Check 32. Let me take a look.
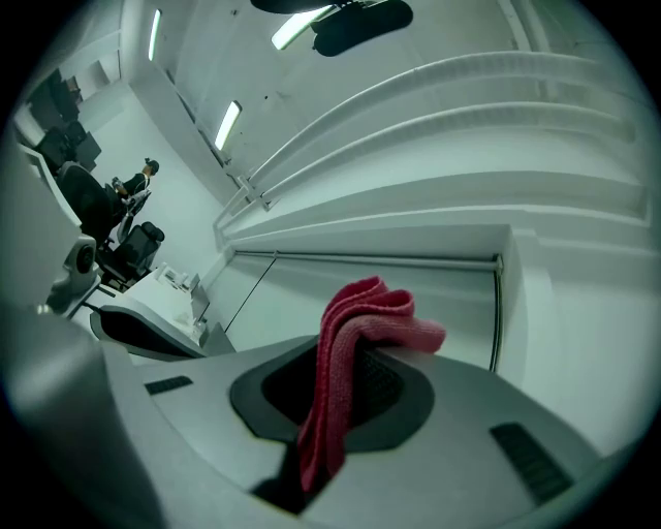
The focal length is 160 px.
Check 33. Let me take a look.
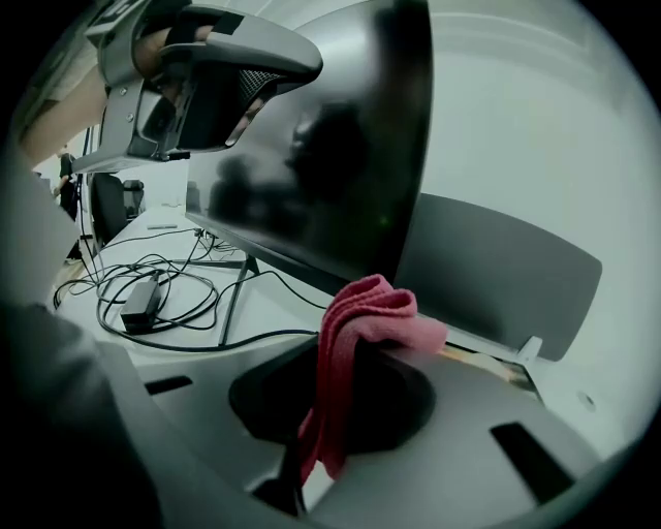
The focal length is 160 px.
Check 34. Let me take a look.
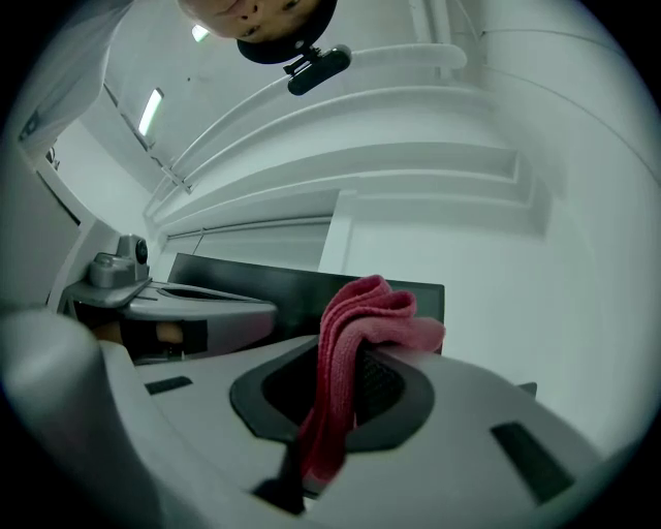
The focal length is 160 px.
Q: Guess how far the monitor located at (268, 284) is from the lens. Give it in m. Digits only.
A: 0.22
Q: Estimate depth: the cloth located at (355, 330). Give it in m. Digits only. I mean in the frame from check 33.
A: 0.08
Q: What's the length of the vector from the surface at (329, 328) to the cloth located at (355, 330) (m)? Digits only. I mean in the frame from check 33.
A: 0.02
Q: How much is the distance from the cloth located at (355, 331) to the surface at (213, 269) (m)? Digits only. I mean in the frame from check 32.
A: 3.00
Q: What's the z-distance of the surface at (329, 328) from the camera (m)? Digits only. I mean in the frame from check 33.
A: 0.09
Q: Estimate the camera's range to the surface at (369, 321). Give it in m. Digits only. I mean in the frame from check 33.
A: 0.09
